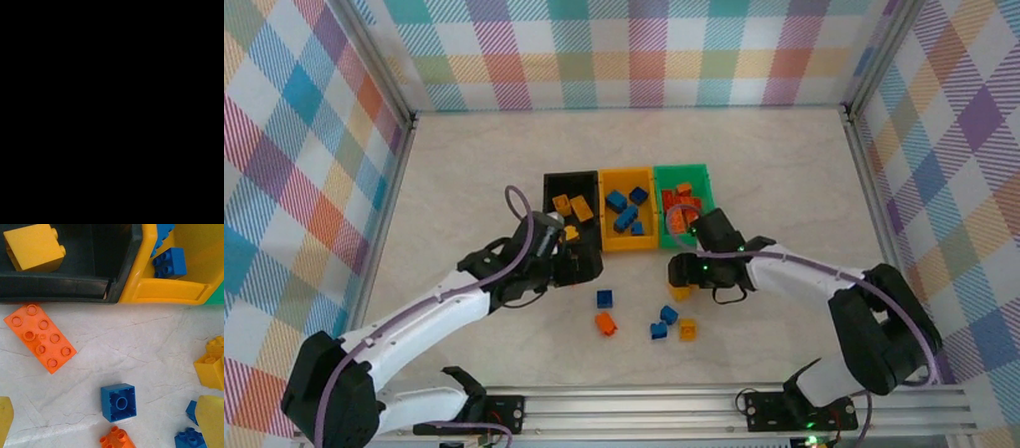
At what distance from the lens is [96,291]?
0.547ft

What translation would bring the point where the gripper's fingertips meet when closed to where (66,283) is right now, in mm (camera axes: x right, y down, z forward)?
(-34, -79, 59)

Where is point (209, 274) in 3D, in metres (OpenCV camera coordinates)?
(0.112, -0.071, 0.215)

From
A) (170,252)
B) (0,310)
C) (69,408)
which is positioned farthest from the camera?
(170,252)

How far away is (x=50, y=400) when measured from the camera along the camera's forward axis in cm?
17.9

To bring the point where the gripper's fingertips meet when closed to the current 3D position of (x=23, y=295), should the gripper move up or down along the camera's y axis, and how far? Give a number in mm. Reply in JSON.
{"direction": "up", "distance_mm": 68}

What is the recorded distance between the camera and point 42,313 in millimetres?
162

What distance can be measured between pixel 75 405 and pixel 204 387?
19.5 cm

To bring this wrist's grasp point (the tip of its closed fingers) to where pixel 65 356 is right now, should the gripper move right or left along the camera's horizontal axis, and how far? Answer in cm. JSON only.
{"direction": "left", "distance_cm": 3.9}

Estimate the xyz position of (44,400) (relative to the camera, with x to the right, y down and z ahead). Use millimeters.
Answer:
(-67, 64, 176)

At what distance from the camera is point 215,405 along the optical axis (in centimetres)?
8.0

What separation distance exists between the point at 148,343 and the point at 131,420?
0.311 feet

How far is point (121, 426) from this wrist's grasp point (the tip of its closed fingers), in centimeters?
13.9

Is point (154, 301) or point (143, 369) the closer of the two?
point (154, 301)

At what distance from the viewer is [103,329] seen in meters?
0.208

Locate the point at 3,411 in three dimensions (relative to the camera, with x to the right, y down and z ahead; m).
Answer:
(-0.051, 0.036, 0.083)

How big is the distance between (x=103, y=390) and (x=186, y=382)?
0.427ft

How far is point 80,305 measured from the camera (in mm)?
198

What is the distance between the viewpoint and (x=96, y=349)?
0.204 metres

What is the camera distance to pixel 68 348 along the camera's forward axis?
0.558 ft

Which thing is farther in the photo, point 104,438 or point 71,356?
point 104,438

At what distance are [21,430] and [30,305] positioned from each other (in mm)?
117

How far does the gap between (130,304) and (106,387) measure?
10.2cm

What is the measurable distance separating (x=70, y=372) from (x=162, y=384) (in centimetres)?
12.3

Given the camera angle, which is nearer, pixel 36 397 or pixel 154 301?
pixel 36 397

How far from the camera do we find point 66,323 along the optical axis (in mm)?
190

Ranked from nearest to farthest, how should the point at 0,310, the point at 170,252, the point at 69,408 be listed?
the point at 0,310
the point at 69,408
the point at 170,252
